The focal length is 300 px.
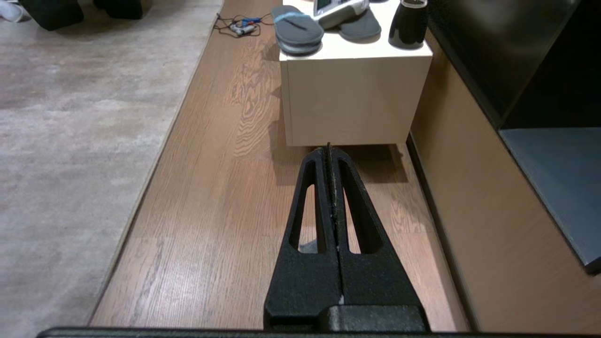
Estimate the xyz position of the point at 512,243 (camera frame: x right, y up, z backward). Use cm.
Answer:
(38.6, -14.4, -54.2)

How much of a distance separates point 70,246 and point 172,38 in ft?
4.12

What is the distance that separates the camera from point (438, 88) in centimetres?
82.5

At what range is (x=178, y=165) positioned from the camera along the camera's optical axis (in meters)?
1.06

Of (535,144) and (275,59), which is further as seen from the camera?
(275,59)

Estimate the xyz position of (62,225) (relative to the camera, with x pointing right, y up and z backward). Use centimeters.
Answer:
(-70.7, -18.2, -89.4)

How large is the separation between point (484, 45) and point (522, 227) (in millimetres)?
395

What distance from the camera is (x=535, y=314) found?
0.49 meters

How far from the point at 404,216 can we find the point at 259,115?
675 mm

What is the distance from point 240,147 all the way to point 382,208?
1.772ft

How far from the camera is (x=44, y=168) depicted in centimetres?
105.4

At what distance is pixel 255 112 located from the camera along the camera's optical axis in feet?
4.08

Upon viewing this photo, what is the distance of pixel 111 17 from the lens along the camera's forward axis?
1886 millimetres

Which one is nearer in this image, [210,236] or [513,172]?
[513,172]

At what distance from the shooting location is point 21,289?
76.6 centimetres

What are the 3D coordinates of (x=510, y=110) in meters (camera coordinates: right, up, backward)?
(0.397, 0.103, -0.567)

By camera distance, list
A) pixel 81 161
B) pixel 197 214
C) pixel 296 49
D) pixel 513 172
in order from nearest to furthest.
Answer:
pixel 513 172 < pixel 296 49 < pixel 197 214 < pixel 81 161

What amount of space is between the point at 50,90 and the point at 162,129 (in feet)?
2.14

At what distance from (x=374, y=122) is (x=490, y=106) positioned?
0.33 m

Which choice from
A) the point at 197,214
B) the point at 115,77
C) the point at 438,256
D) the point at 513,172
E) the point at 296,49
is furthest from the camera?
the point at 115,77

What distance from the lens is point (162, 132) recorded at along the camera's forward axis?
1.17 metres

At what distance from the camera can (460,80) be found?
0.71 meters

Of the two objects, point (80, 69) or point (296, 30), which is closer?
point (296, 30)
